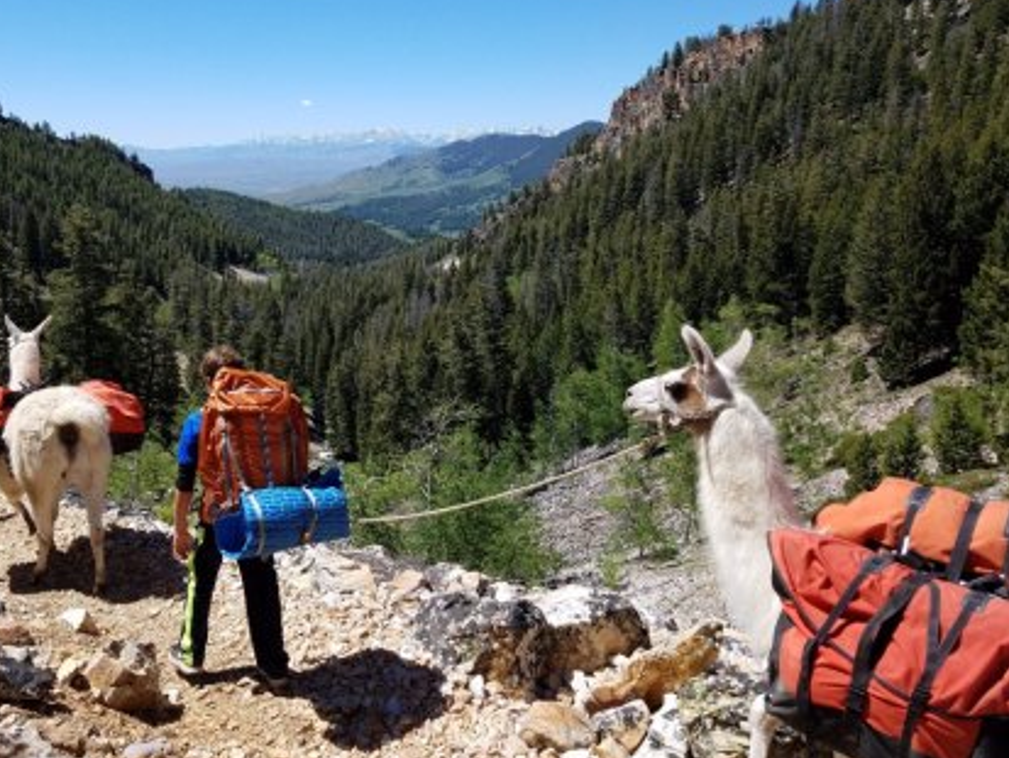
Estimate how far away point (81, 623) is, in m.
6.680
